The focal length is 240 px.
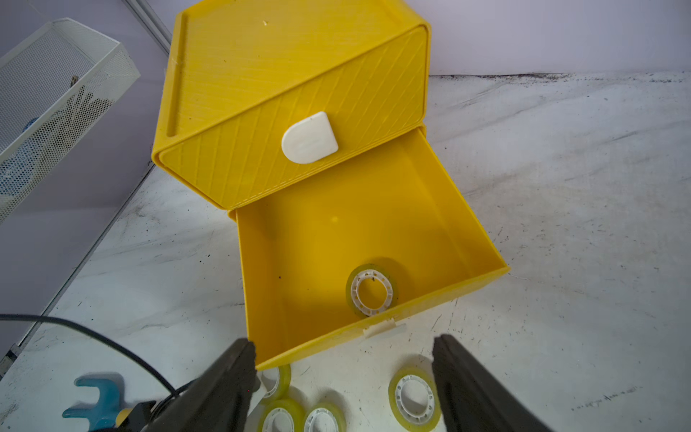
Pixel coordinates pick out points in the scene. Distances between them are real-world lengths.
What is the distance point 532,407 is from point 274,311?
24.8 centimetres

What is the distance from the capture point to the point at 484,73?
0.404 meters

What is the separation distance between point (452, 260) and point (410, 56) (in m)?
0.157

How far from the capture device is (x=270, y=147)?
0.174 metres

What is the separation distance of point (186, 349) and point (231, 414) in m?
0.323

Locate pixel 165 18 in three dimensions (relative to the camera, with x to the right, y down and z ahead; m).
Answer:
(-0.399, -0.407, 0.548)

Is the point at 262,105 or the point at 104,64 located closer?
the point at 262,105

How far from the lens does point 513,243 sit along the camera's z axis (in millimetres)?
283

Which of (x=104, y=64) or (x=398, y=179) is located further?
(x=104, y=64)

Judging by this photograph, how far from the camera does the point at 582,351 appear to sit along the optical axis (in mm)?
227

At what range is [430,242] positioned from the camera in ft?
0.748

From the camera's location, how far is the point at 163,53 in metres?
0.599

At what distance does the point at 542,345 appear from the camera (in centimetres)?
23.6

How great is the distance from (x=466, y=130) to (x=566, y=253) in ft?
0.650

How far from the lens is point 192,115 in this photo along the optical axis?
0.165 metres

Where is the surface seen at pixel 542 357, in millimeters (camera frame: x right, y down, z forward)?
(193, 131, 232)

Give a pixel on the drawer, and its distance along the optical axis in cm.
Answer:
[310, 259], 25.0 cm
